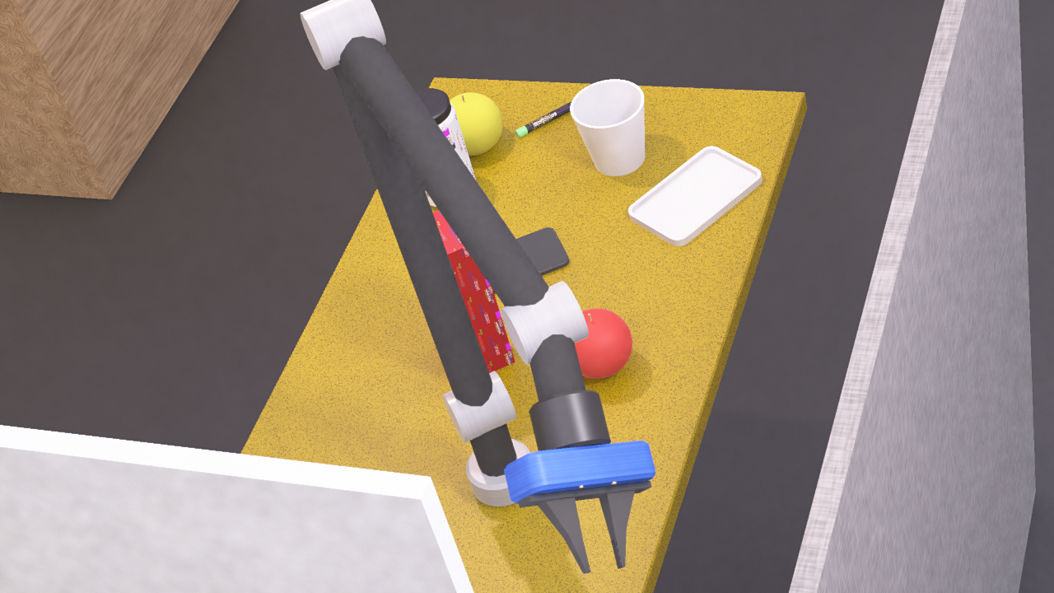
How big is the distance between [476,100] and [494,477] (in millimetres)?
583

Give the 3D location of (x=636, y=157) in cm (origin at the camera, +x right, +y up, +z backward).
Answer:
(13.2, 16.8, -233.8)

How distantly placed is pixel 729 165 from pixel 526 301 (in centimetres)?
73.4

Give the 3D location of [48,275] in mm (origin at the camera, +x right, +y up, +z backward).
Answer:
(-905, 40, -3642)

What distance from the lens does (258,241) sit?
3585 mm

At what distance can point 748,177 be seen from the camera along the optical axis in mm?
2298

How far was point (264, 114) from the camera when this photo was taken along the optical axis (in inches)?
151.97

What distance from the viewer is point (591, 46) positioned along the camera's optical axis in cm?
379.6

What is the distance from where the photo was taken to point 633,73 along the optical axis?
3708mm

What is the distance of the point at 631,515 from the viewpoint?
1.976m

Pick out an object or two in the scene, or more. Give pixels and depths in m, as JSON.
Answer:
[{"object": "pen", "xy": [543, 120], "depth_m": 2.443}, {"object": "tray", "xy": [695, 196], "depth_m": 2.293}]

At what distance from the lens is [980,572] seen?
7.496 feet

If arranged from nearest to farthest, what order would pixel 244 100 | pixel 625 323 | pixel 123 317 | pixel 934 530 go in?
1. pixel 934 530
2. pixel 625 323
3. pixel 123 317
4. pixel 244 100

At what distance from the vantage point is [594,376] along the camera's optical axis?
2.094 m

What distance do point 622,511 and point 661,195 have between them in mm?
745

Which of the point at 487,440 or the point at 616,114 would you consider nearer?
the point at 487,440

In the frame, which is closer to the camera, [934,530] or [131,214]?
[934,530]

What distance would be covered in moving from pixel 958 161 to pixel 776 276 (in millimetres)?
1375
